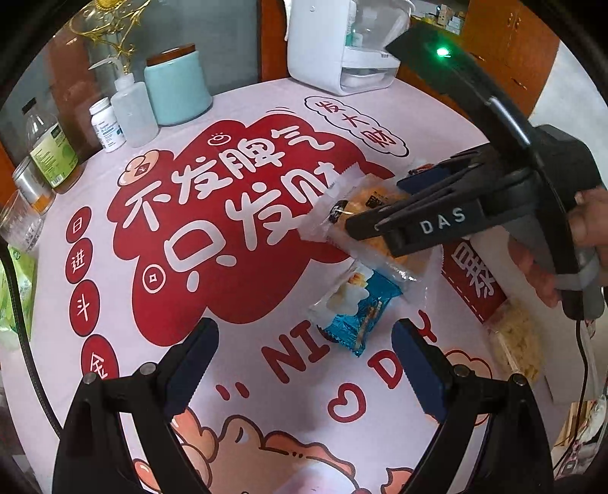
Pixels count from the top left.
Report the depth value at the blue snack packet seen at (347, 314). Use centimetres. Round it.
Looks like 16 centimetres.
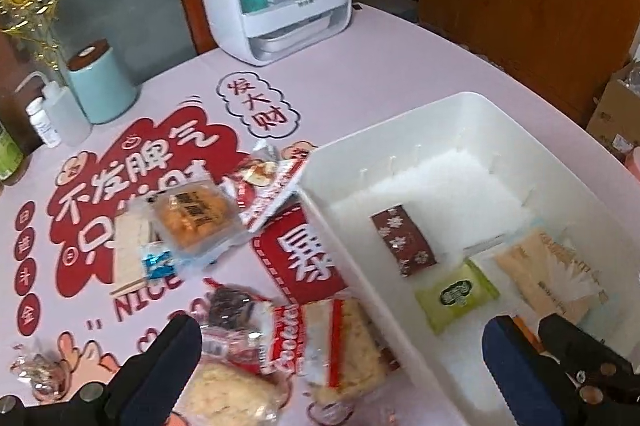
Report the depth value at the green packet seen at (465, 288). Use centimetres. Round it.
Looks like 32 centimetres.
